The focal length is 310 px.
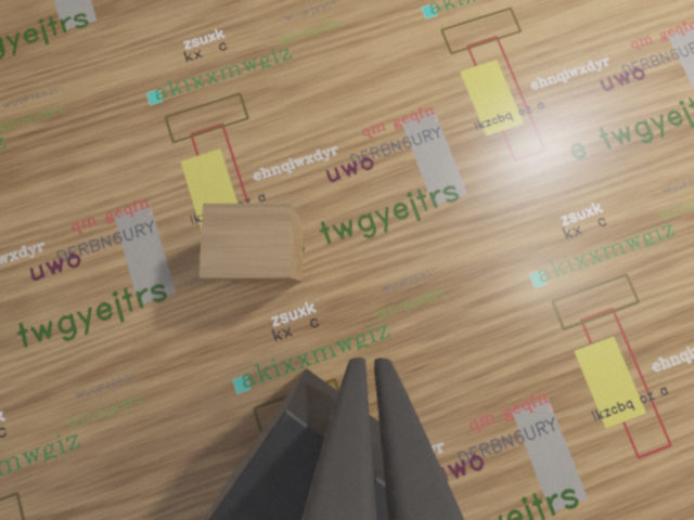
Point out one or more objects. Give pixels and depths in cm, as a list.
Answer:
- box (290, 459): 11.1 cm
- block (251, 242): 14.0 cm

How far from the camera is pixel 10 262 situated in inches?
7.07

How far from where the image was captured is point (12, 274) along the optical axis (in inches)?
7.04

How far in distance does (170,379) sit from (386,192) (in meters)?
0.161

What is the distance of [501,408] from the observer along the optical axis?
0.569 ft

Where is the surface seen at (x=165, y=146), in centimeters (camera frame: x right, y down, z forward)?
(-10.8, -6.8, 18.7)

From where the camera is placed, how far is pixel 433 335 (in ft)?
0.582

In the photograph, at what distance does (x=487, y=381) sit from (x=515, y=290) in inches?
2.12

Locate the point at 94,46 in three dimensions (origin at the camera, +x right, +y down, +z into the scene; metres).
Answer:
(-0.155, -0.132, 0.194)

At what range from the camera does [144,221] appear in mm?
183

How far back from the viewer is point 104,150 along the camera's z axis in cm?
18.7

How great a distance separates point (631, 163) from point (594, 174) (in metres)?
0.024

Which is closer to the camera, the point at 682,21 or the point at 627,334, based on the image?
the point at 627,334

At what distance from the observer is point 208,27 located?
0.195m

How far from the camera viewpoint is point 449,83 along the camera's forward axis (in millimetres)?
193

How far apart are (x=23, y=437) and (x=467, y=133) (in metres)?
0.303
